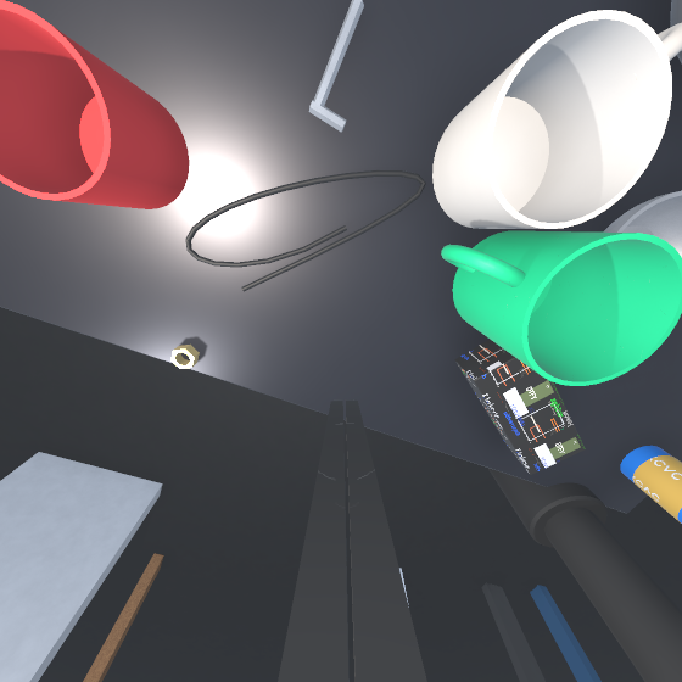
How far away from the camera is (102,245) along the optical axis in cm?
22.5

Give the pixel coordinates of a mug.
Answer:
(579, 305)

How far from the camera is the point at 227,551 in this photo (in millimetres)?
1554

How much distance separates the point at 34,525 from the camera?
1.04 metres

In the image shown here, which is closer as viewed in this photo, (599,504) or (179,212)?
(179,212)

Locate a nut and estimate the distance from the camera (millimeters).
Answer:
[182,359], 260 millimeters

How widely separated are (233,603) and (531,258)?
2.43 meters

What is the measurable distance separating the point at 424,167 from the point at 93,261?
0.27 meters

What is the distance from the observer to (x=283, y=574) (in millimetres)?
1641

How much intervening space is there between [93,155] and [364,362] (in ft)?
0.85

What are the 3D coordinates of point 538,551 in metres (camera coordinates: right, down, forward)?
(1.136, 1.205, 1.609)

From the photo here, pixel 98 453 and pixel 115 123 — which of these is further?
pixel 98 453

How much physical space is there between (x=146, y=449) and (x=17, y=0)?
1.48m

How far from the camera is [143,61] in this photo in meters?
0.18

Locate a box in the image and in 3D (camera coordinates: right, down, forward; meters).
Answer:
[521,407], at (0.157, 0.057, 0.243)

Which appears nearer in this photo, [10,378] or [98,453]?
[10,378]

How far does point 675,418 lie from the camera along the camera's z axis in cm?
30.2

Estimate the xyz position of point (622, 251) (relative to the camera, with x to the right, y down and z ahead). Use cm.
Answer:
(16.5, -5.2, 16.4)

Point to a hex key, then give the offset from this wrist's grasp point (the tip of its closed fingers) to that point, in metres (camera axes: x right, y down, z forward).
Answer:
[334,67], offset (-0.005, -0.196, 0.100)

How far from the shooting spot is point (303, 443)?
1.28 meters

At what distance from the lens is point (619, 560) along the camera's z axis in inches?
10.61
